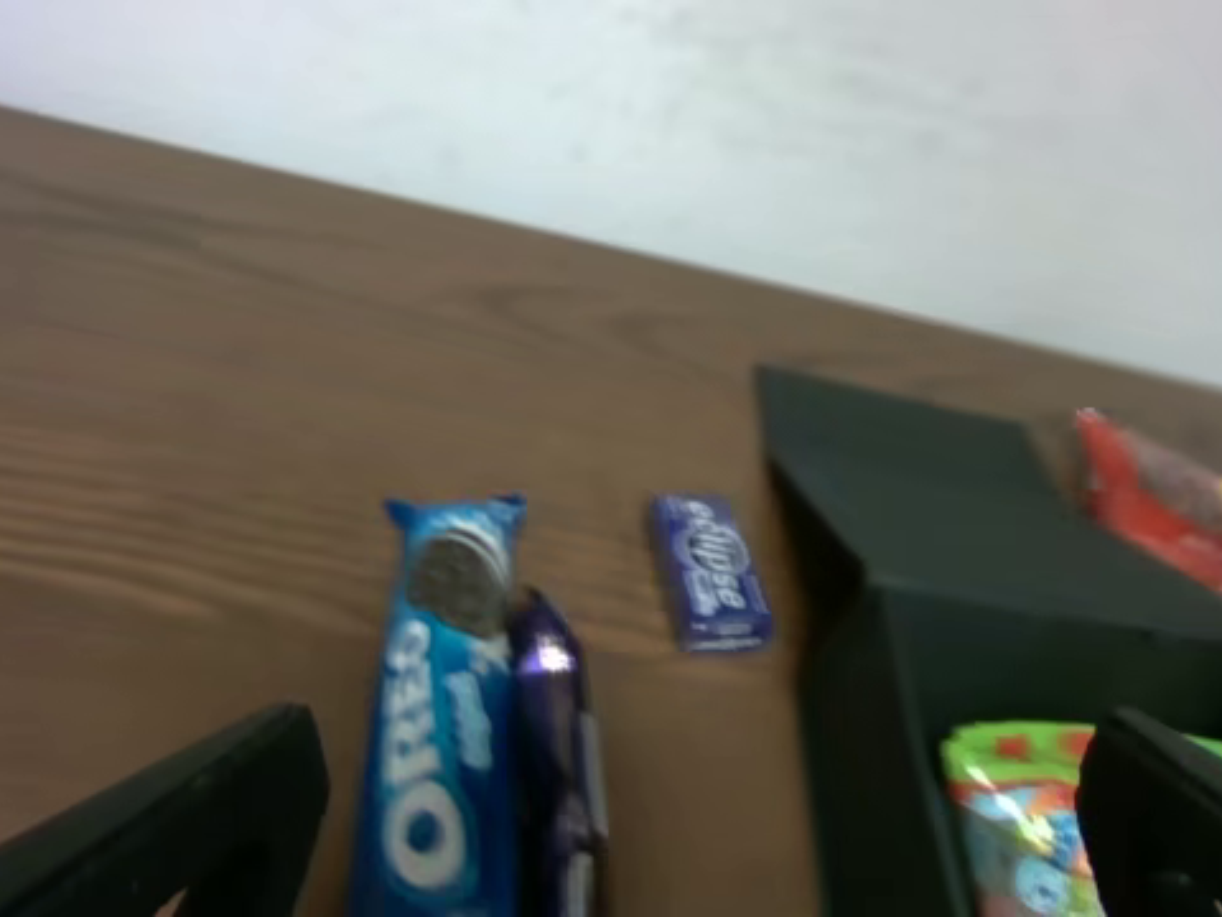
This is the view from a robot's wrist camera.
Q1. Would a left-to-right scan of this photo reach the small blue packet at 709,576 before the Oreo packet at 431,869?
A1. No

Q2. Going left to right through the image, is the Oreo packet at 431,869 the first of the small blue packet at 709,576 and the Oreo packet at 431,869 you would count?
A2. Yes

